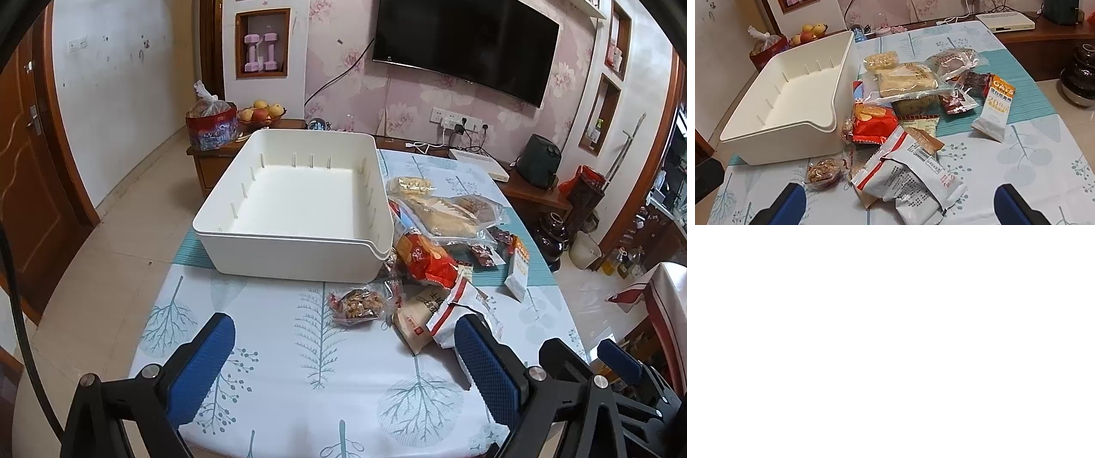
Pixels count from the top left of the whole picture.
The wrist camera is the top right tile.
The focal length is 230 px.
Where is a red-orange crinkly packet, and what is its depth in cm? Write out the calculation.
Pixel: (874, 125)
Edge pixels: (852, 121), (897, 126)
Apparent size = sqrt((897 - 852)**2 + (126 - 121)**2) = 45 px
Actual size ~ 5.8 cm
Depth = focal length * actual size / apparent size = 230 * 5.8 / 45 = 29.6 cm
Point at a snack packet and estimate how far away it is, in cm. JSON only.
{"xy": [994, 108], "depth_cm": 32.4}
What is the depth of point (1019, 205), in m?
0.08
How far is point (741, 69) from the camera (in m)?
2.11
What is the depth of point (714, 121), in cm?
166.4
